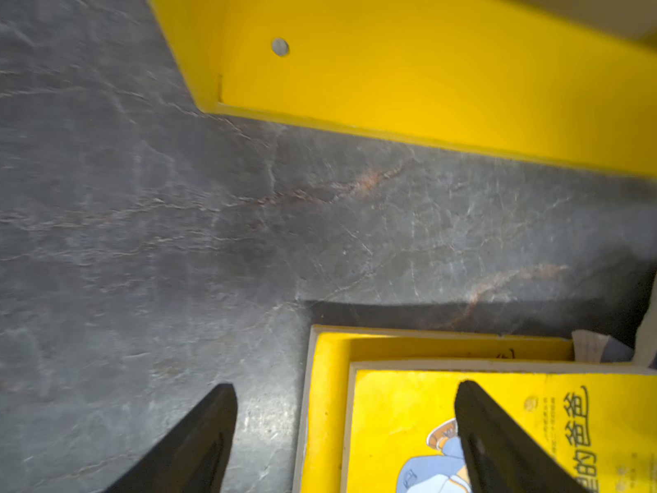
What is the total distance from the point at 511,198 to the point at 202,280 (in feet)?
0.74

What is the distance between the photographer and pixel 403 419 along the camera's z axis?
148 millimetres

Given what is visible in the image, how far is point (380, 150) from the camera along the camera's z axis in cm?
18.6

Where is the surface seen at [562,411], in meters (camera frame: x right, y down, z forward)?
(0.139, 0.091, 0.159)

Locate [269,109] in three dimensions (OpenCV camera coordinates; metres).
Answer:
(-0.033, -0.074, 0.160)

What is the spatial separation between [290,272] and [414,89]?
0.458 feet

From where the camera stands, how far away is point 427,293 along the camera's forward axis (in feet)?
0.63

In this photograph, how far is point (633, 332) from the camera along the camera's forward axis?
23.9 centimetres

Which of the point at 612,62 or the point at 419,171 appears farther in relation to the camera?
the point at 612,62

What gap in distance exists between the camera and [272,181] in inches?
6.68

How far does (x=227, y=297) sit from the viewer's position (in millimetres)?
163

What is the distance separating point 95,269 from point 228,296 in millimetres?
66

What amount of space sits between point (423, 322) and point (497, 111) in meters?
0.15

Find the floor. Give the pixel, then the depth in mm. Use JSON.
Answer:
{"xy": [112, 214], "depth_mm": 151}

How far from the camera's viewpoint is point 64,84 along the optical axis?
147 millimetres

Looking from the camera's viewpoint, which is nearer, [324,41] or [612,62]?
[324,41]

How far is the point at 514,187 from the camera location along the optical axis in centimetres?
21.1

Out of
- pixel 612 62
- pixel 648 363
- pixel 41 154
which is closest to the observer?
pixel 41 154
